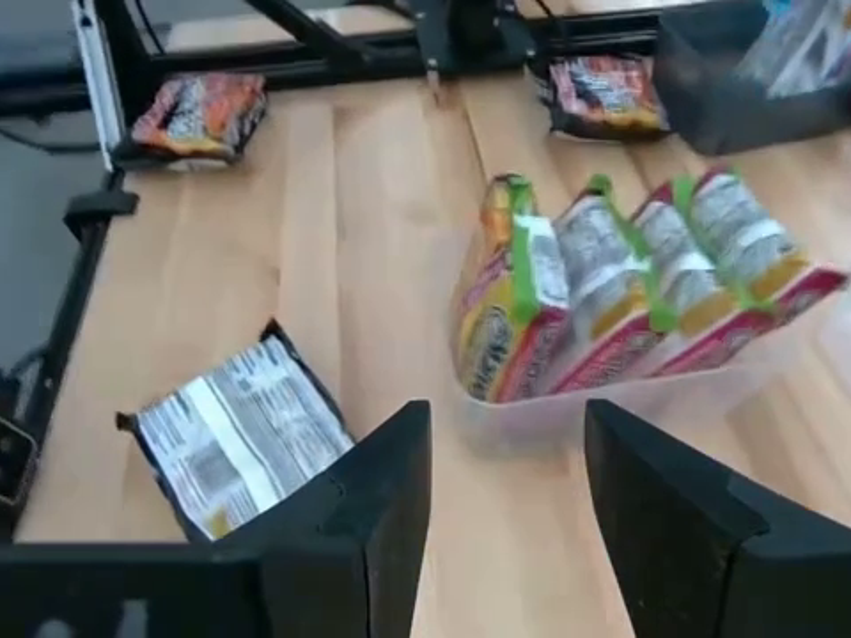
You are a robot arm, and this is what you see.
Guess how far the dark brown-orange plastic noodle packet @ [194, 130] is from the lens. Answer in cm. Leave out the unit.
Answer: 52.8
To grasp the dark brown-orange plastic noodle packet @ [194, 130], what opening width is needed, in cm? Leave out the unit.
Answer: 11.1
